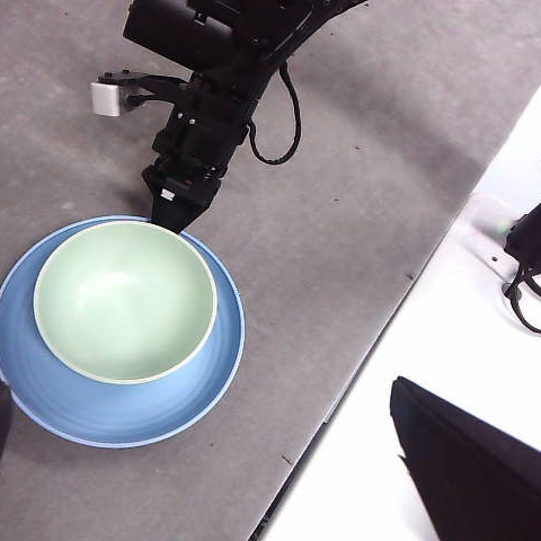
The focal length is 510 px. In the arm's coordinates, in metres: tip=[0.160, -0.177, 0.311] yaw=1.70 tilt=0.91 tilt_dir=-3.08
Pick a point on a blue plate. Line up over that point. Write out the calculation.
Blue plate: pixel (83, 410)
Where the gripper would land: (170, 524)
Error right in the image ≈ -0.067 m
Error up in the image ≈ 0.070 m
Image right, in the arm's axes = (cos(yaw), sin(yaw)) = (cos(1.70), sin(1.70)) = (-0.129, 0.992)
Image up, in the arm's axes = (-sin(yaw), cos(yaw)) = (-0.992, -0.129)
Move = error right × image right + error up × image up = -0.067 × (-0.129, 0.992) + 0.070 × (-0.992, -0.129) = (-0.061, -0.075) m
New position = tip + move = (0.160, -0.177) + (-0.061, -0.075) = (0.099, -0.252) m
Distance to move = √((-0.061)² + (-0.075)²) = 0.097 m
Lined up before moving (within 0.02 m)? 0.097 ≥ 0.02, so no
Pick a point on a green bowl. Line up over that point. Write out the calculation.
Green bowl: pixel (125, 295)
Where the gripper would land: (170, 524)
Error right in the image ≈ -0.044 m
Error up in the image ≈ 0.168 m
Image right, in the arm's axes = (cos(yaw), sin(yaw)) = (cos(1.70), sin(1.70)) = (-0.129, 0.992)
Image up, in the arm's axes = (-sin(yaw), cos(yaw)) = (-0.992, -0.129)
Move = error right × image right + error up × image up = -0.044 × (-0.129, 0.992) + 0.168 × (-0.992, -0.129) = (-0.161, -0.065) m
New position = tip + move = (0.160, -0.177) + (-0.161, -0.065) = (-0.001, -0.242) m
Distance to move = √((-0.161)² + (-0.065)²) = 0.174 m
Lined up before moving (within 0.02 m)? 0.174 ≥ 0.02, so no
